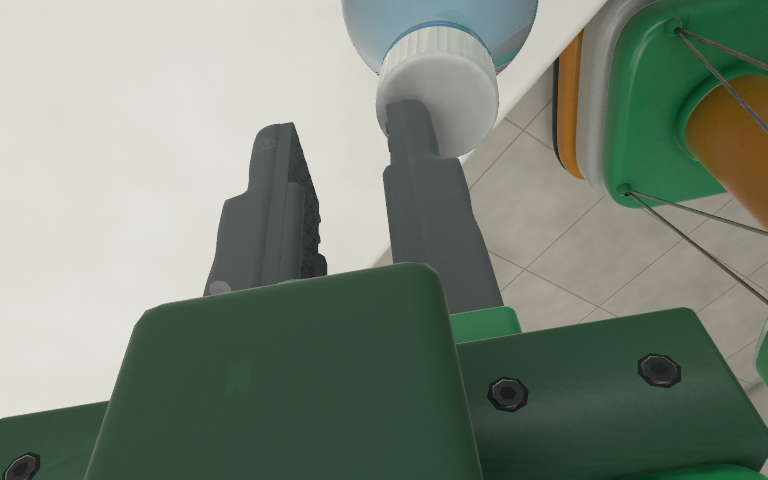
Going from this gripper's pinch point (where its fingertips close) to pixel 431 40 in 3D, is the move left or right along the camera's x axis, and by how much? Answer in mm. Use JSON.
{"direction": "right", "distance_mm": 21}

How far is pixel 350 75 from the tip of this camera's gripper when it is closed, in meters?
0.189

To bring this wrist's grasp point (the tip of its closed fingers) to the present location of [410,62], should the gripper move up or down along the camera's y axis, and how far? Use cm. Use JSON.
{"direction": "up", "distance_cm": 2.1}

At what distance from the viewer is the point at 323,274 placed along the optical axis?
0.138 meters

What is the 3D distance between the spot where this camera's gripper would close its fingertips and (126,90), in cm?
22.2

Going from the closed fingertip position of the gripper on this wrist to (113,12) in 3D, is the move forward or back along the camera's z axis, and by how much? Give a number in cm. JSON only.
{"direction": "forward", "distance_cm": 13.9}

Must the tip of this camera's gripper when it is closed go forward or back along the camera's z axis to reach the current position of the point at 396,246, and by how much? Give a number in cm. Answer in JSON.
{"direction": "back", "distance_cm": 4.9}

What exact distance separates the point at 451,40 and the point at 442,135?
0.024 m

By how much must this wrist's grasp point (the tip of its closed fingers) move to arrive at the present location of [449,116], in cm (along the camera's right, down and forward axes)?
(2.6, -0.9, -0.7)

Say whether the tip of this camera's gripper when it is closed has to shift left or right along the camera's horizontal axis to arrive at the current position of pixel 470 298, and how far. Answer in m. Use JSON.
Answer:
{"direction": "right", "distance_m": 0.023}

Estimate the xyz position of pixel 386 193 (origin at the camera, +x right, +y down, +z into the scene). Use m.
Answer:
(0.001, -0.010, 0.121)

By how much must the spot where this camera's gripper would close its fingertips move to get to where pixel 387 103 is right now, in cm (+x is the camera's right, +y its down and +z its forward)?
(1.0, -1.2, -0.8)

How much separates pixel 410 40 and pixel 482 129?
0.029 meters

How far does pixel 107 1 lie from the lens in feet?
0.956

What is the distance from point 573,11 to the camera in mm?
322

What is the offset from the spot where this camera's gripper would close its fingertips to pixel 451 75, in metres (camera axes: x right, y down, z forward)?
(0.026, -0.018, -0.015)

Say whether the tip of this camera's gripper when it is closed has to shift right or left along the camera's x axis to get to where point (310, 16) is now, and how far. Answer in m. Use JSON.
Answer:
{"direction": "left", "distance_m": 0.030}

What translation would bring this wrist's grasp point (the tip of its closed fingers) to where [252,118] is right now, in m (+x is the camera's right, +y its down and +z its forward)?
(-0.069, -0.049, 0.185)

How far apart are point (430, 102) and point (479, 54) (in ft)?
0.056

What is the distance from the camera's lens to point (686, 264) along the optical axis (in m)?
1.735
